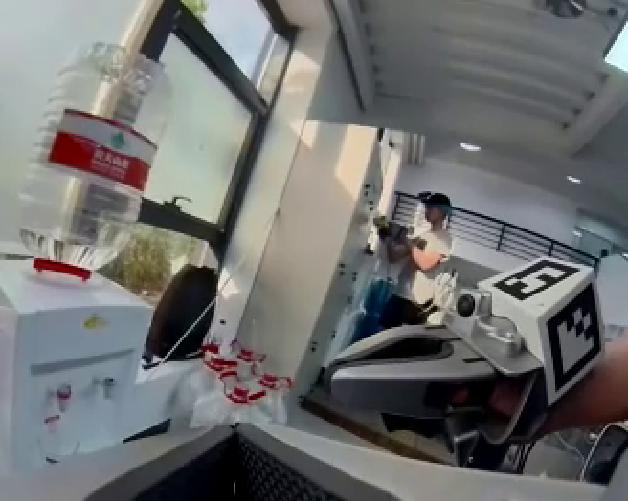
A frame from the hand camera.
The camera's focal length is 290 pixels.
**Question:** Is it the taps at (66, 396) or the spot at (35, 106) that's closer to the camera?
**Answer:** It looks like the taps at (66, 396) is nearer.

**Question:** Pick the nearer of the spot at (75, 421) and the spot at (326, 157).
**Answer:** I'd say the spot at (75, 421).

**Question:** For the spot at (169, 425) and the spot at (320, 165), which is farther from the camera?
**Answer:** The spot at (320, 165) is farther.

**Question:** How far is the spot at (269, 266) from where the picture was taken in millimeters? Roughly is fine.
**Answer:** Somewhere near 1666 mm.

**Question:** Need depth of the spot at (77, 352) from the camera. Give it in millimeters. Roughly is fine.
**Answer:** Roughly 383 mm from the viewpoint.

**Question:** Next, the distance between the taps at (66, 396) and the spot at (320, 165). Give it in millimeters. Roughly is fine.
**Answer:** About 1623 mm apart.

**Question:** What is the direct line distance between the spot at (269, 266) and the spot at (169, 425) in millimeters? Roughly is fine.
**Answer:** They're about 1033 mm apart.

